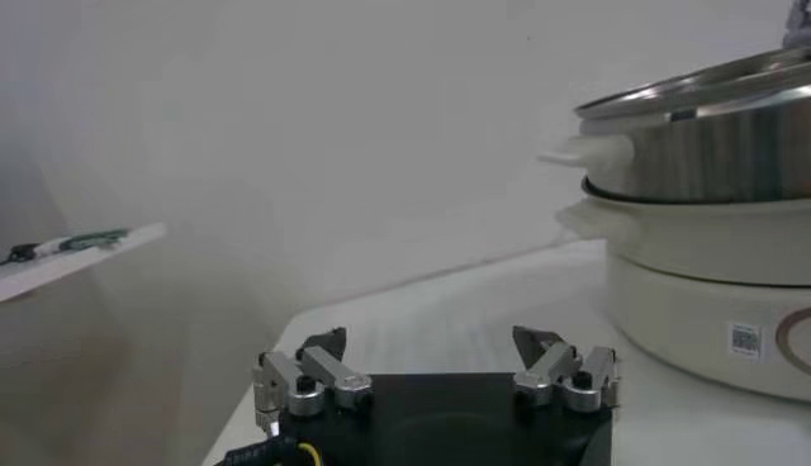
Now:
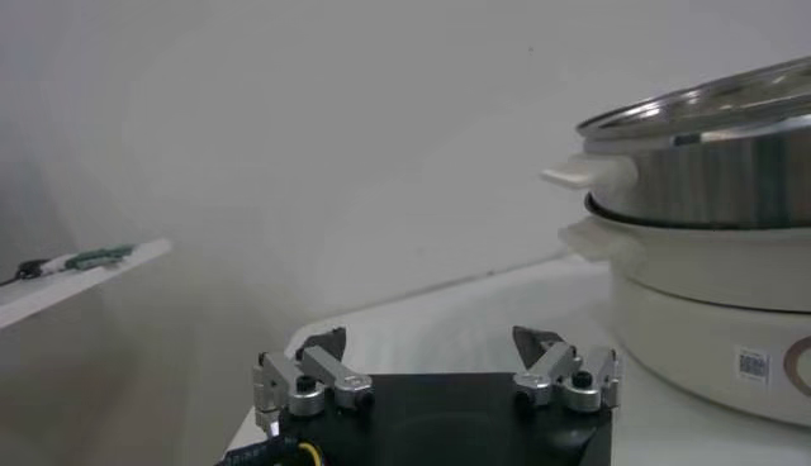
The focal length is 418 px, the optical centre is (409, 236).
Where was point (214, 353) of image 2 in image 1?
[209, 341]
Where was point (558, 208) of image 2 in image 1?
[552, 193]
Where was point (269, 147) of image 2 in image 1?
[266, 133]
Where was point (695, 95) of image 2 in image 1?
[691, 81]
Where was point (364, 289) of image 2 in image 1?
[360, 277]
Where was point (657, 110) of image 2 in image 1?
[654, 95]
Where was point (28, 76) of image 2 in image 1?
[22, 58]
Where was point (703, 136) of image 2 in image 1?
[699, 111]
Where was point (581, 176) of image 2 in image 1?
[578, 155]
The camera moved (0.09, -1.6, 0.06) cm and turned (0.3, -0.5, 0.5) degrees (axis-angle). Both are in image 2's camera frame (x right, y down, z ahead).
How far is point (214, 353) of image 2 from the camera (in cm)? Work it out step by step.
In image 1: (209, 341)
Lens distortion: small
Corrected for the turn = (209, 341) rotated by (-0.3, 0.5, -0.5) degrees = (214, 345)
Disparity in y = 345 - 353 = -8 px, too small to triangulate
Depth by eye ≈ 73.0 cm
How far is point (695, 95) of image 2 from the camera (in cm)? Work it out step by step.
In image 1: (691, 81)
Lens distortion: small
Corrected for the turn = (691, 81) rotated by (-0.3, 0.5, -0.5) degrees = (694, 80)
Disparity in y = 80 - 95 = -15 px
Pixels from centre = 80 - 236 = -156 px
Depth = (focal length · move down - pixels from centre · move ahead) / disparity = (418 · (-1.6) - (-156) · 0.06) / (-15) = (-668.8 - (-9.36)) / (-15) = -659.44 / (-15) = 44.0 cm
